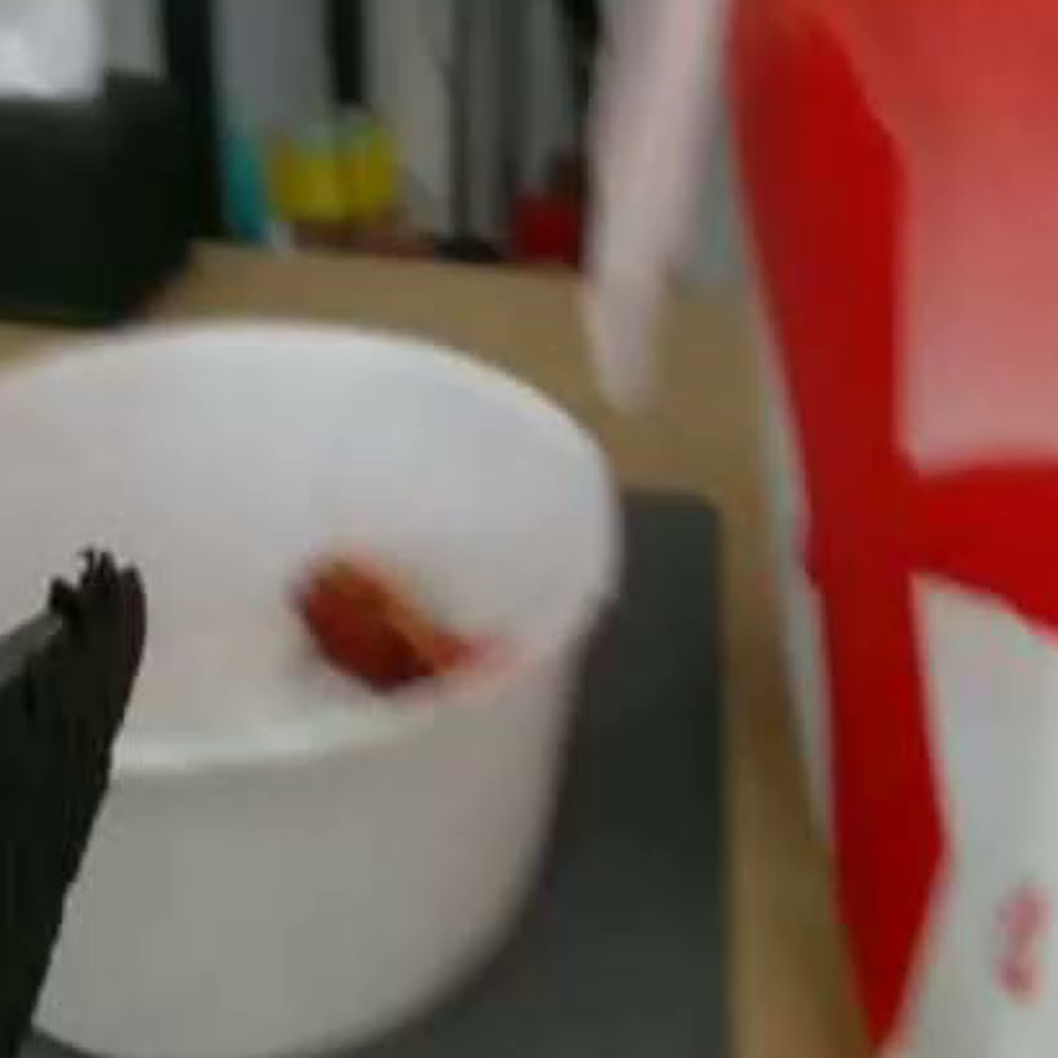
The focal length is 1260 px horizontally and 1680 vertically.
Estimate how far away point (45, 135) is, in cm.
71.4
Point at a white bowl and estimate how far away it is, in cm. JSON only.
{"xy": [313, 855], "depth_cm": 31.3}
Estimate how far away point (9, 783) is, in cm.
9.5
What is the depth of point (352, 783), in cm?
30.6
